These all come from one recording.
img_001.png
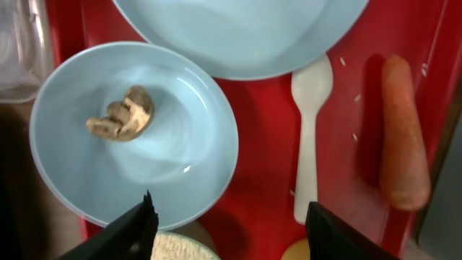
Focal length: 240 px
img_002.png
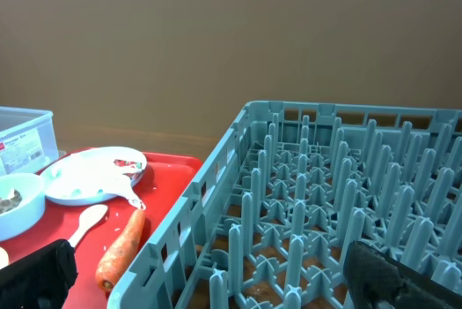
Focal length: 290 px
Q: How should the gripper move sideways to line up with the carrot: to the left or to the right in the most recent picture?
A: left
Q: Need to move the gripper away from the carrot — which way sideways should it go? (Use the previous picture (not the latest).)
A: left
